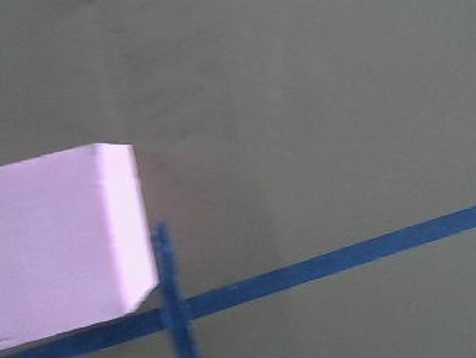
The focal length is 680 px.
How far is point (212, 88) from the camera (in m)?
0.308
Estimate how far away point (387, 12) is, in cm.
31.9
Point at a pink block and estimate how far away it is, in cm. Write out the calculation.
Location: (37, 240)
Endpoints: (19, 163), (60, 332)
Size in the image = sqrt((60 - 19)^2 + (332 - 163)^2) = 174 px
Physical size ≈ 6.1 cm
Distance from the camera = focal length * physical size / size in the image = 680 * 6.1 / 174 = 23.8 cm
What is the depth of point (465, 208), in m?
0.318
